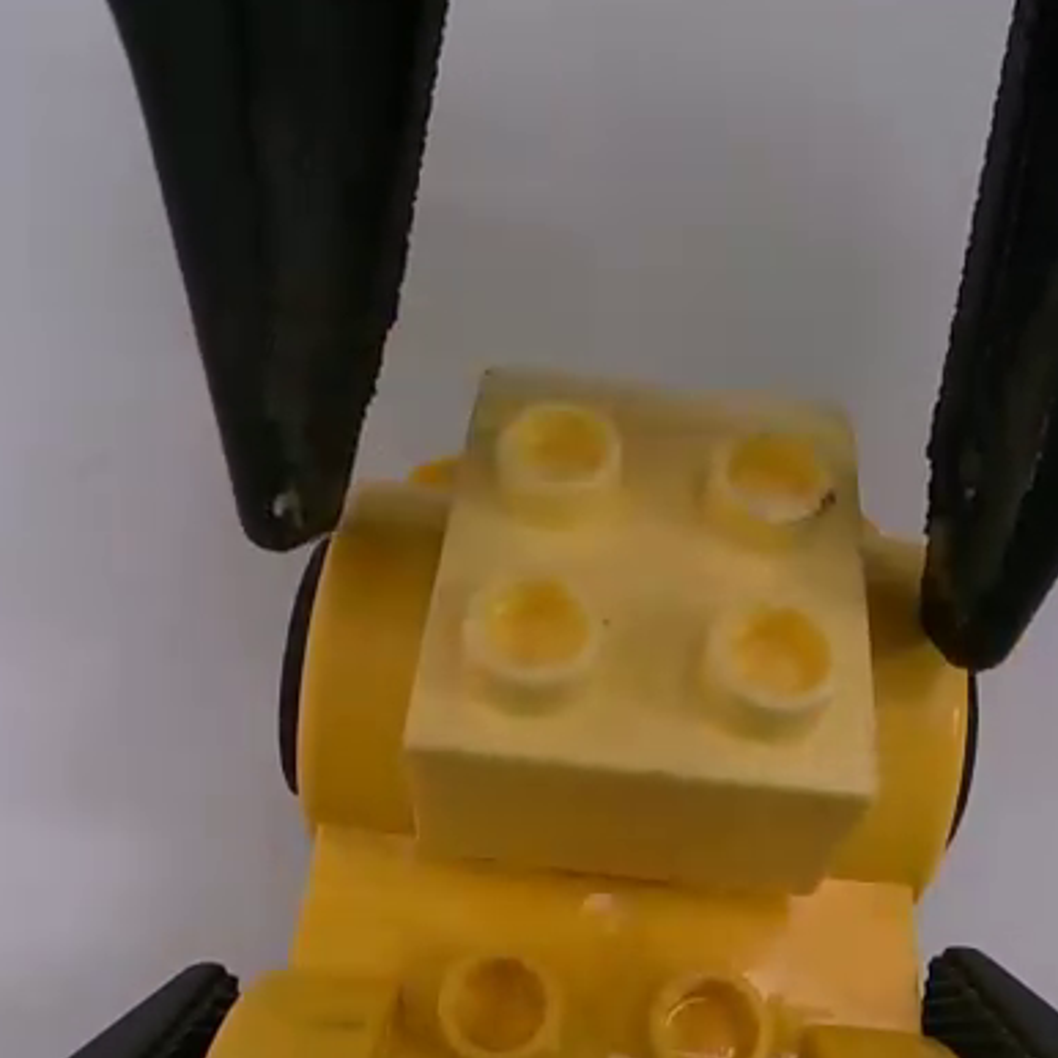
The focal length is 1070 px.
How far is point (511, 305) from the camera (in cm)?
14.6
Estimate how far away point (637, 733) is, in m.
0.07
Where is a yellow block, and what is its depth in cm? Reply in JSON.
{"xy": [645, 686], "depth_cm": 7.6}
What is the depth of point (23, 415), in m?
0.13
